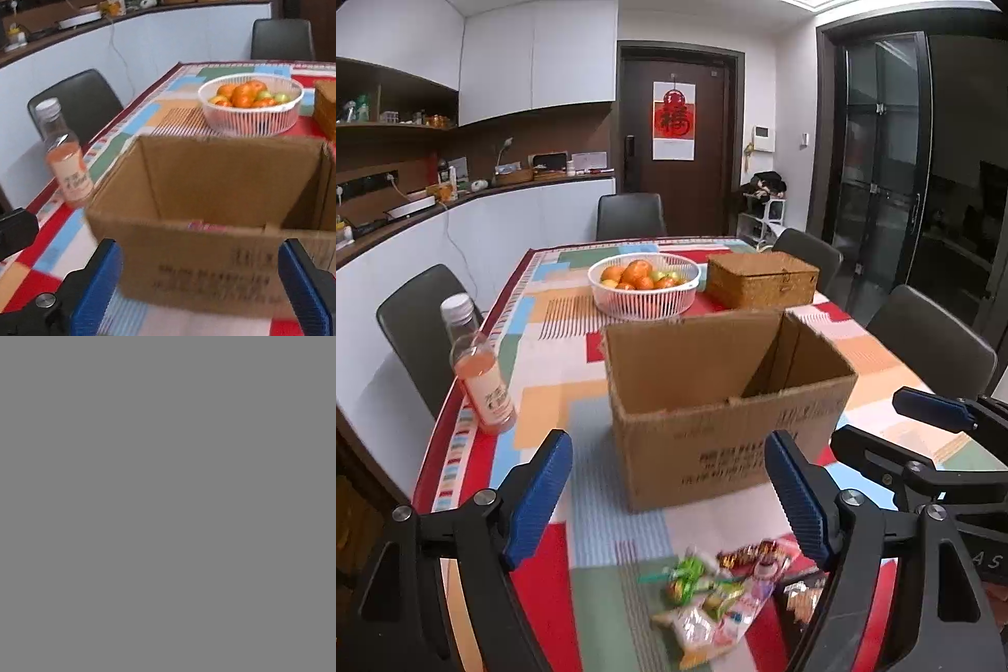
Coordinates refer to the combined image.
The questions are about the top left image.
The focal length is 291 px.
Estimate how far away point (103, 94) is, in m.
1.032
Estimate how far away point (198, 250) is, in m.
0.227
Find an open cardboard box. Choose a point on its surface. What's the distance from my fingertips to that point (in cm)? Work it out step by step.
Where the fingertips would meet: at (202, 244), depth ≈ 12.9 cm
Open cardboard box: at (224, 217), depth ≈ 39.7 cm
Forward = object depth - fingertip depth = 39.7 - 12.9 = 26.8 cm
Right of the fingertips ≈ 3.3 cm
Down from the fingertips ≈ 3.7 cm
Distance = √(forward² + right² + down²) = √(26.8² + 3.3² + 3.7²) = 27.3 cm
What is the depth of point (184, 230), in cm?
21.7
